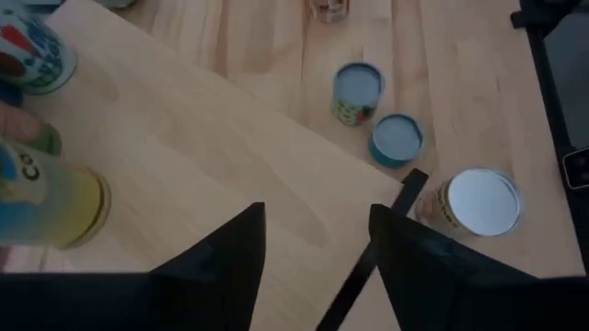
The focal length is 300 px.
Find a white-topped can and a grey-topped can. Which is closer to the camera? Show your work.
White-topped can: at (473, 206), depth ≈ 28.0 cm
Grey-topped can: at (359, 82), depth ≈ 37.5 cm
Comparison: 28.0 < 37.5
Closer to the camera: white-topped can
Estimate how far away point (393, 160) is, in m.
0.371
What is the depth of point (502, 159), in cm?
38.5
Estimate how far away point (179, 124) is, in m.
0.268
